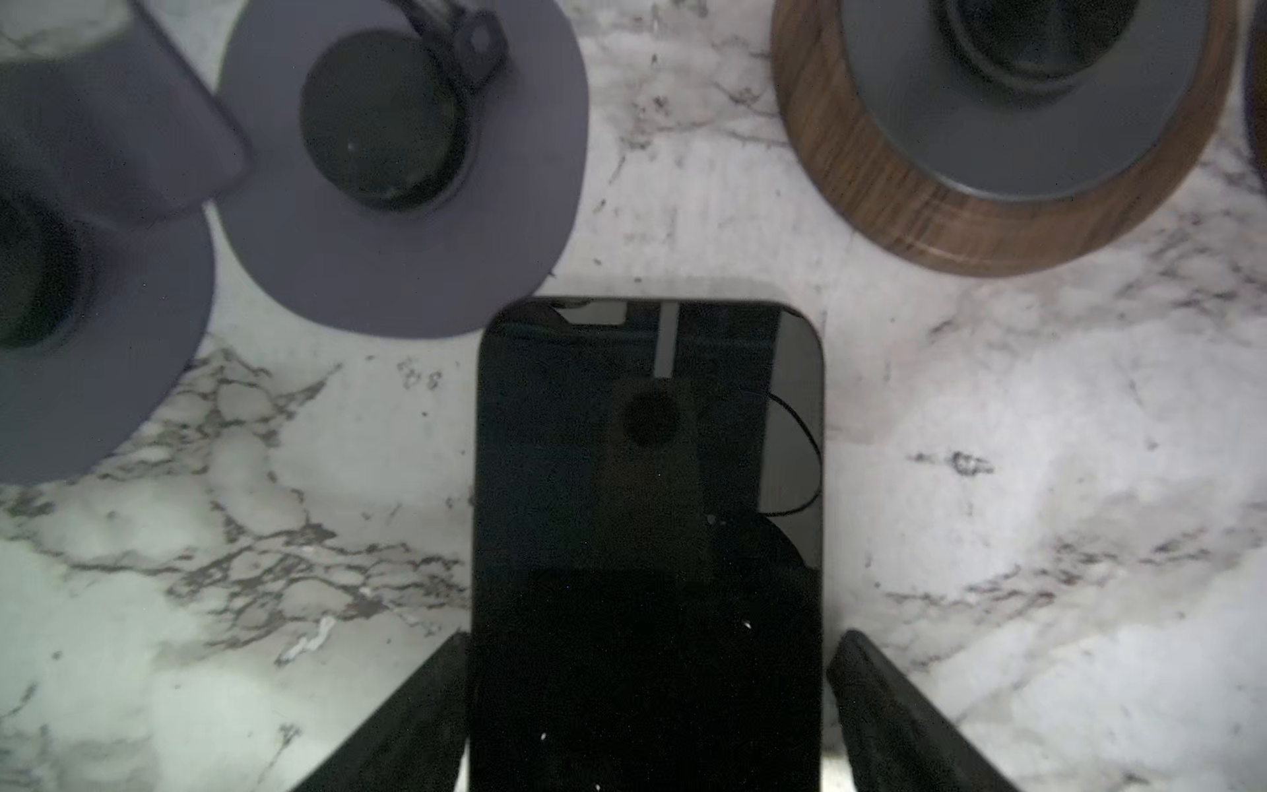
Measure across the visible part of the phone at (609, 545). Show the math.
Actual size ≈ 7.0 cm
Edges: (473, 545), (821, 545)
Size in pixels = 821 − 473 = 348 px
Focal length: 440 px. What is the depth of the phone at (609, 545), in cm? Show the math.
Distance from the camera = focal length × actual size ÷ size in pixels = 440 × 7.0 ÷ 348 = 8.9 cm
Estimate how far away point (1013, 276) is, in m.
0.10
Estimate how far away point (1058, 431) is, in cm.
9.6
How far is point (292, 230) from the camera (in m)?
0.10
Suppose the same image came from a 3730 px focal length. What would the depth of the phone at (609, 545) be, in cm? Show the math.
Distance from the camera = focal length × actual size ÷ size in pixels = 3730 × 7.0 ÷ 348 = 75.0 cm
